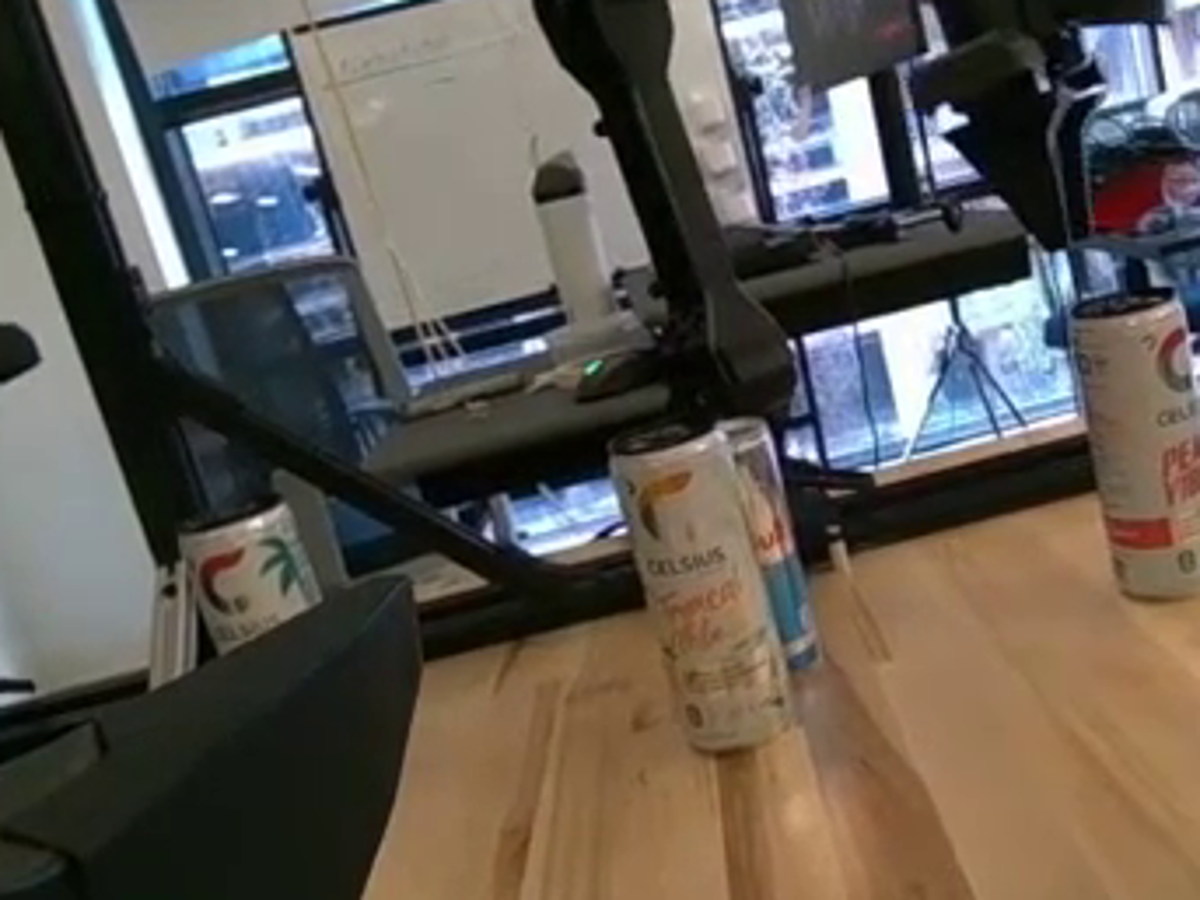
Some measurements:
With a gradient filter shading the lower part of the frame, which of the can @ (1131, 327) or the canned beverage @ (680, 506) receives heavier shading?
Answer:
the canned beverage
Would a right-to-left scan of this photo reach the canned beverage @ (680, 506) before the can @ (1131, 327)?
Answer:
no
If a waterline drawn on the image rose steadily from its bottom edge, which of the canned beverage @ (680, 506) or the can @ (1131, 327) would it reach first?
Answer:
the canned beverage
In a mirror-image copy of this photo, is the canned beverage @ (680, 506) to the left or right of the can @ (1131, 327)?
Answer:
right
